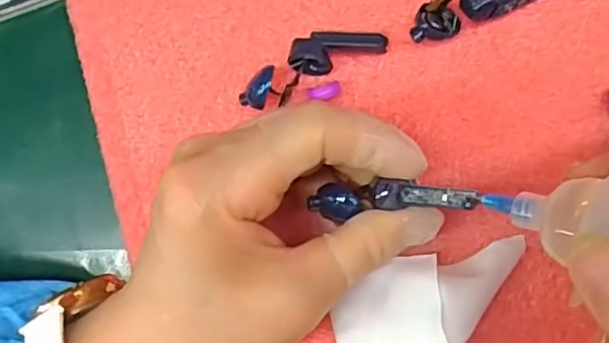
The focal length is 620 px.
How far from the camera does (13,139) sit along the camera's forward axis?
278 mm

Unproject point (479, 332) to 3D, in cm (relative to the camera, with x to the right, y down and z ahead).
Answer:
(6.6, 6.1, 22.6)

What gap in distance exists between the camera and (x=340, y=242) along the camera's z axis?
0.192 m

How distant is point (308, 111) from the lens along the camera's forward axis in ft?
0.587

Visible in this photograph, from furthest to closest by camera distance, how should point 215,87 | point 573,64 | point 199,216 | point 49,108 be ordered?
1. point 49,108
2. point 215,87
3. point 573,64
4. point 199,216

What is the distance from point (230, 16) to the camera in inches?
9.60

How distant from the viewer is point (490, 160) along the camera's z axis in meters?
0.224

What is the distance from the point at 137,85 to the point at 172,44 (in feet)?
0.070

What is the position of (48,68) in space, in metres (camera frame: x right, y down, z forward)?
(-0.103, -0.041, 0.271)

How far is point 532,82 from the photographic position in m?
0.220

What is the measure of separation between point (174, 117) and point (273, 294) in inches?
3.82

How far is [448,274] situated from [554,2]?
104mm

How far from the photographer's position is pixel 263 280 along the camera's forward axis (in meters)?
0.184

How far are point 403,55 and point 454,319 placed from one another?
9.8 cm

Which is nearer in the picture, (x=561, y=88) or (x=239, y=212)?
(x=239, y=212)

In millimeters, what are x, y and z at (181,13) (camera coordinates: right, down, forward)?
(-46, -60, 249)

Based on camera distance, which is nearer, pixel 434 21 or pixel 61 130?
pixel 434 21

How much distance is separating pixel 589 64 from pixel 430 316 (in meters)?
0.106

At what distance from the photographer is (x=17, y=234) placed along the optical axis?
0.281 metres

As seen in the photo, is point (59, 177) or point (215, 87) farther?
point (59, 177)

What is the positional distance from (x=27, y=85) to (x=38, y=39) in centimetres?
1.9

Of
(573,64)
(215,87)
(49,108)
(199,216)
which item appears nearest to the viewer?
(199,216)

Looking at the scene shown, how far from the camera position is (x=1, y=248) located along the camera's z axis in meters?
0.282
